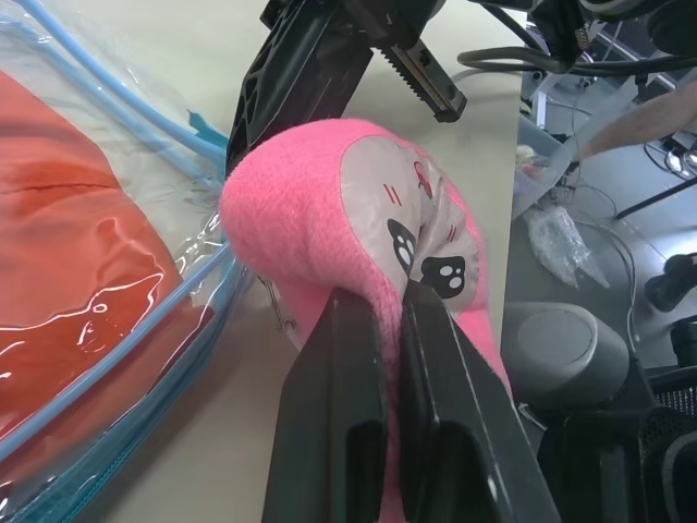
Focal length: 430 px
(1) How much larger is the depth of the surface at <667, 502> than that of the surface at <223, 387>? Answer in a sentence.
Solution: The surface at <667, 502> is 12.5 centimeters farther back.
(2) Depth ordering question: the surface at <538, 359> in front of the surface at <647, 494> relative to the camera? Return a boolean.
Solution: false
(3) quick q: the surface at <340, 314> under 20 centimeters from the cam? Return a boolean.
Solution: true
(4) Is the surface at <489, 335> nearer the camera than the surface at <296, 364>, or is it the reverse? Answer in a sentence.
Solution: That would be the surface at <296, 364>.
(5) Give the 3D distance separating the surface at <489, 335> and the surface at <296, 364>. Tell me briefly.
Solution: Estimated: 6.9 centimeters.
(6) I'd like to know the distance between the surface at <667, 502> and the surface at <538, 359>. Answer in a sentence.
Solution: My estimate is 13.5 centimeters.
